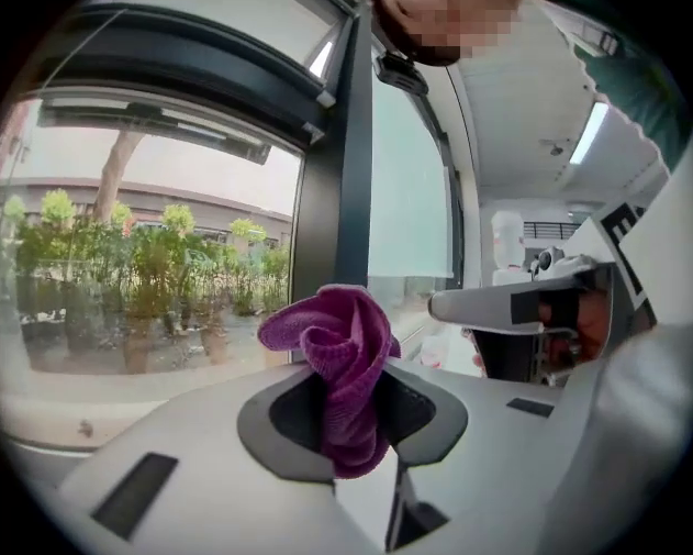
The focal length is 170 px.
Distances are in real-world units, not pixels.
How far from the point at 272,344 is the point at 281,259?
0.812 feet

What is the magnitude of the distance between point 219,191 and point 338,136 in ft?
0.735

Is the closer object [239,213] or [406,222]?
[239,213]

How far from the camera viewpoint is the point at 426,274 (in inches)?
39.76

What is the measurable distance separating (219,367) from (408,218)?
0.861 m

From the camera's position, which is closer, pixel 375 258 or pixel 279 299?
pixel 279 299

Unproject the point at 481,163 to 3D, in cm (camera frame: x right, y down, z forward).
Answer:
(233.5, -197.8, 204.7)

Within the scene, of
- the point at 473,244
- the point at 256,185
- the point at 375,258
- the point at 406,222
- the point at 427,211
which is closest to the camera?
the point at 256,185

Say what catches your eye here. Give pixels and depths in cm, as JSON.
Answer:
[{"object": "cloth", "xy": [345, 376], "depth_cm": 7.6}]

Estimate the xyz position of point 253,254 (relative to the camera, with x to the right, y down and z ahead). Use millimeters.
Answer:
(-171, -42, 278)

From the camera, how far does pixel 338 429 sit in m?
0.073

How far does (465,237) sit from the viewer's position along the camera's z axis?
7.171 ft

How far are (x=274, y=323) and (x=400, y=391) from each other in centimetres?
8.2

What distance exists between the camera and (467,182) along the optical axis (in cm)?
210.8

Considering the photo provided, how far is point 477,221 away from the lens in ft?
6.752

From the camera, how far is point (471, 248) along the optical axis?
212.3 cm

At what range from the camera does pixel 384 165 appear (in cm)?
56.4

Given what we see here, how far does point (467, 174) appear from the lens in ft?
6.865
